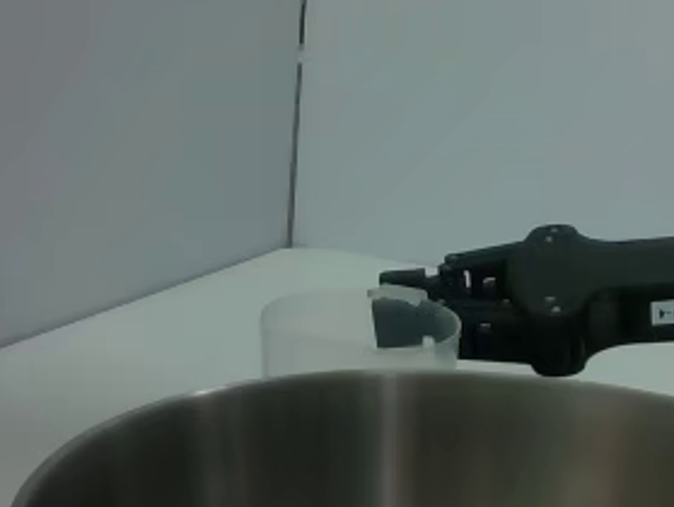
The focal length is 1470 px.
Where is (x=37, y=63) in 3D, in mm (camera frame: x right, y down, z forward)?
(-141, -89, 695)

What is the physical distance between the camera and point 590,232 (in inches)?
34.54

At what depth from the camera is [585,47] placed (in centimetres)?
86.0

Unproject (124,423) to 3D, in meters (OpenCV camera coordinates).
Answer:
(-0.052, 0.041, 0.355)

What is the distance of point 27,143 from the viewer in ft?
2.29

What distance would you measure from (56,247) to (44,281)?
1.8 centimetres

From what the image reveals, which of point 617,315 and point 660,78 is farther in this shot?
point 660,78

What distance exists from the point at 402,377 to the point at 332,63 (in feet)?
1.75

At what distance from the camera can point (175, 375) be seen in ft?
2.24

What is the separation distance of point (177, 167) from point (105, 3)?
0.12m

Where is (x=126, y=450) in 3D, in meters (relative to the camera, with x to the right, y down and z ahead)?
(-0.051, 0.048, 0.354)

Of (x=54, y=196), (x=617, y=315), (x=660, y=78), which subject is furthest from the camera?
(x=660, y=78)

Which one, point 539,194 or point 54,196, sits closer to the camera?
point 54,196

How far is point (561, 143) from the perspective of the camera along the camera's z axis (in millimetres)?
876

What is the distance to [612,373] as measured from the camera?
0.73 meters

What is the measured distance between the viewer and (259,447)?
39.0cm

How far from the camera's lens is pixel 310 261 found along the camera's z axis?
91.7cm

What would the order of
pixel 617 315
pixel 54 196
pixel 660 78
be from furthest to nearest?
1. pixel 660 78
2. pixel 54 196
3. pixel 617 315

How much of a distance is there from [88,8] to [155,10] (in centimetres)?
5.8

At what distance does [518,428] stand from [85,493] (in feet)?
0.43

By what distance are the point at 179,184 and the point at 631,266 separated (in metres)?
0.33

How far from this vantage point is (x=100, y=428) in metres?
0.35
